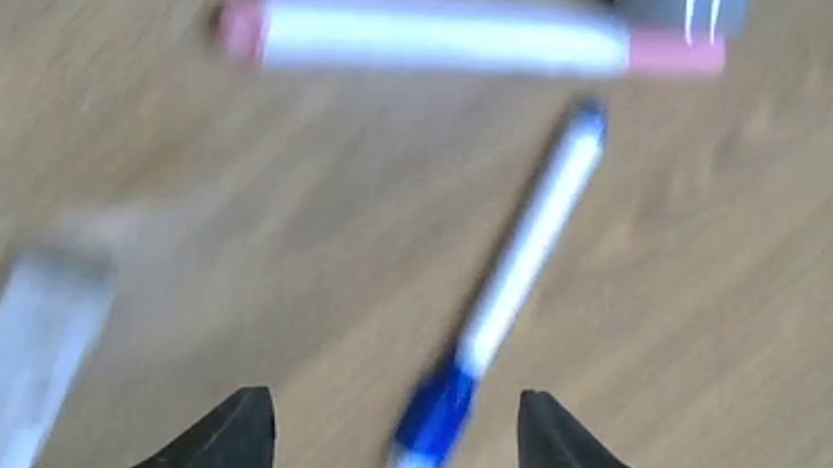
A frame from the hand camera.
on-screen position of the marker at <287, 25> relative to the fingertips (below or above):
Above
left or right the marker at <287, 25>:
Left
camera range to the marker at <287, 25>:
17.1 centimetres
